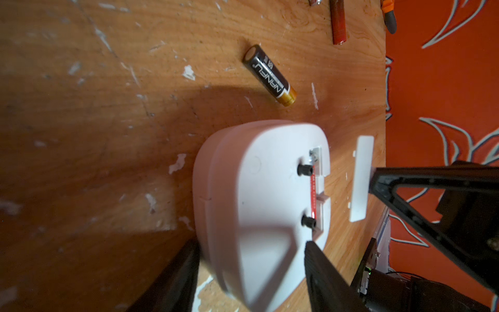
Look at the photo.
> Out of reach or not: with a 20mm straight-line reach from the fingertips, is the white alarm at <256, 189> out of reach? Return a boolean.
True
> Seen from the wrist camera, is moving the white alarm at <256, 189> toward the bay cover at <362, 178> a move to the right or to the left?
Right
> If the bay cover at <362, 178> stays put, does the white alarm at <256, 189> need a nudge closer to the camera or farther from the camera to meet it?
Farther
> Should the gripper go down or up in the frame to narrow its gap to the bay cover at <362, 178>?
Up
